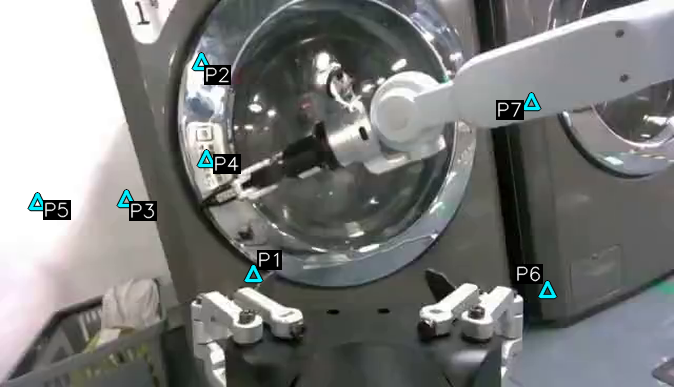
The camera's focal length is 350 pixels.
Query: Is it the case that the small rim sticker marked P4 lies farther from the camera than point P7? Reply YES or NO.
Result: YES
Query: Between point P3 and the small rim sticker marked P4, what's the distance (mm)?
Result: 912
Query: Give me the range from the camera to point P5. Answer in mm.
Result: 1161
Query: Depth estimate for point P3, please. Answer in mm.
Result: 1241
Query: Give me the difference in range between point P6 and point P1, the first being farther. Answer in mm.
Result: 235
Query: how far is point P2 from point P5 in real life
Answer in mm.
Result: 1065
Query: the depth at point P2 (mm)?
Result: 505
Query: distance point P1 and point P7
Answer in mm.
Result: 473
